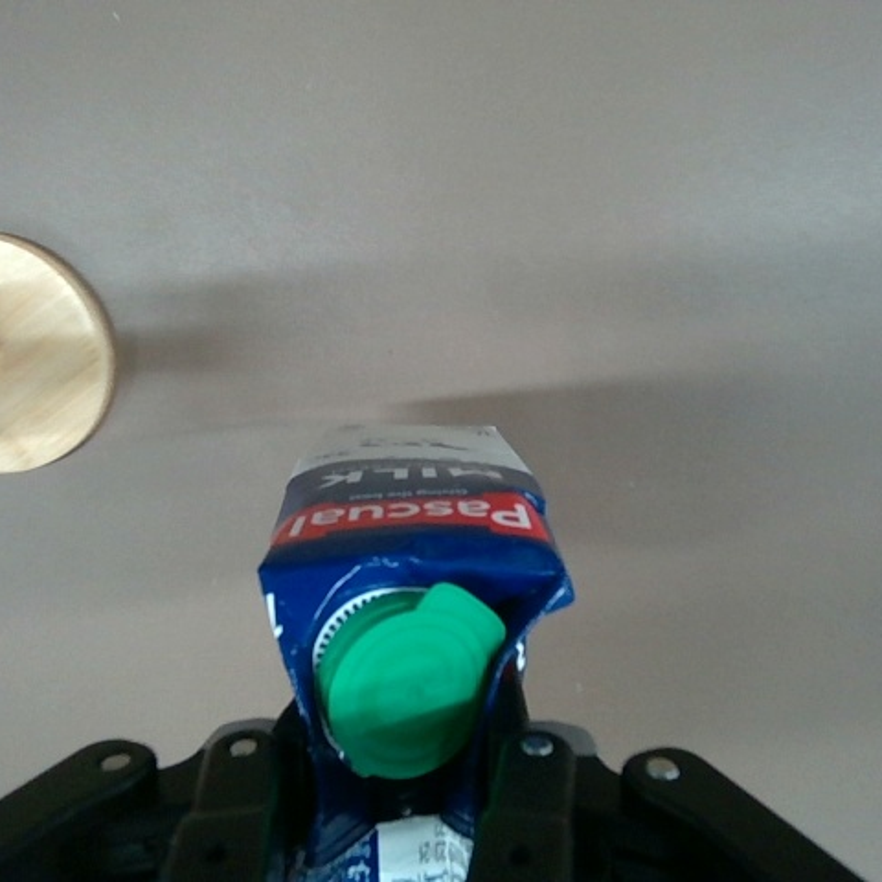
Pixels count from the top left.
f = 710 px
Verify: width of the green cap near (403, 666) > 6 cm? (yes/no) No.
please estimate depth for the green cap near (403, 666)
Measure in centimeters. Approximately 12.1 cm.
